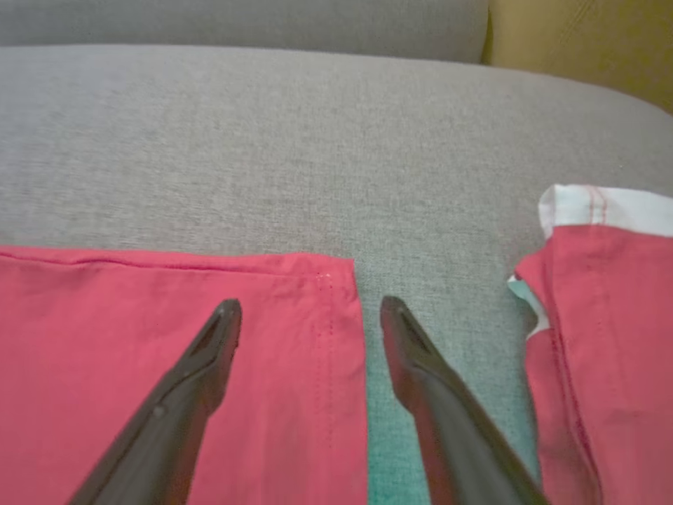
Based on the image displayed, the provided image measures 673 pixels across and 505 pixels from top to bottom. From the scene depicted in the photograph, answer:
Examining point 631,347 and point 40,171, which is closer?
point 631,347

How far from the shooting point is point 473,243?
161 mm

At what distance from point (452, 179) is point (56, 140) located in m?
0.200

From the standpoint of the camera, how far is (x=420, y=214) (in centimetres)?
16.5

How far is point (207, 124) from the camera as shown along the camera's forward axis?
0.181 metres

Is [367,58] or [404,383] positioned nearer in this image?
[404,383]

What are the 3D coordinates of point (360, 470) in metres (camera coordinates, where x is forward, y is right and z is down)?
(0.105, 0.008, 0.069)

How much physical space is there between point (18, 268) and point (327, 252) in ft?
0.405

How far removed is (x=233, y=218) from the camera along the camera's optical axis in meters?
0.151

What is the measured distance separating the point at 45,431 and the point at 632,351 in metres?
0.187

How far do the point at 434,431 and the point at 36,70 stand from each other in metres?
0.281

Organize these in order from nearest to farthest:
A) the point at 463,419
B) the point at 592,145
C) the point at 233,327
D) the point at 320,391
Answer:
the point at 463,419 → the point at 233,327 → the point at 320,391 → the point at 592,145

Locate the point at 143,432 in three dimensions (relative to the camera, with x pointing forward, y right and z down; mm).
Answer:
(58, -35, 33)

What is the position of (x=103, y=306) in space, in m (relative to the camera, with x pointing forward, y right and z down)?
(0.121, -0.088, 0.020)

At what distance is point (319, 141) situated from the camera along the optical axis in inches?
7.20

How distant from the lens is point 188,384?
0.070m

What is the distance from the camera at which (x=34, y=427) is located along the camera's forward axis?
0.321ft

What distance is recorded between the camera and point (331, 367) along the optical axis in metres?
0.119

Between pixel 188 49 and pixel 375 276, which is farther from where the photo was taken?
pixel 188 49

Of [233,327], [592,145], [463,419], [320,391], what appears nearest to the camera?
[463,419]

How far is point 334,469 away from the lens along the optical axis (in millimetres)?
104

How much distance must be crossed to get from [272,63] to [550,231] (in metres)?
0.186
